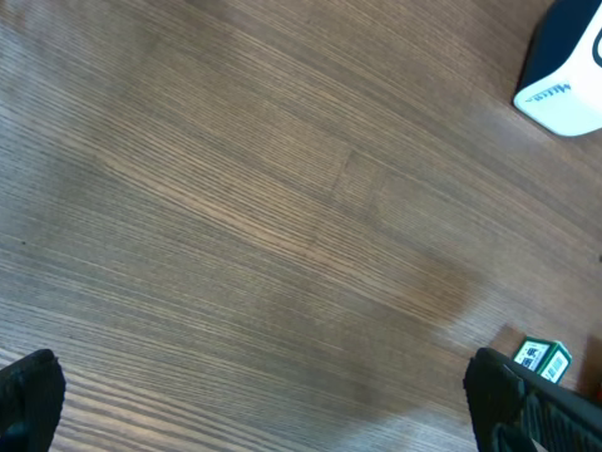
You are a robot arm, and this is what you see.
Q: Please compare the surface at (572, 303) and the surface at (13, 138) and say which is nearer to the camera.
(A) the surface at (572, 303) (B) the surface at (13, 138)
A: (B)
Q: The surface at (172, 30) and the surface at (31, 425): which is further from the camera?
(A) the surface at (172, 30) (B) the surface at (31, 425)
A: (A)
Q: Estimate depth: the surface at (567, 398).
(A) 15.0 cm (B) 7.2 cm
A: (B)
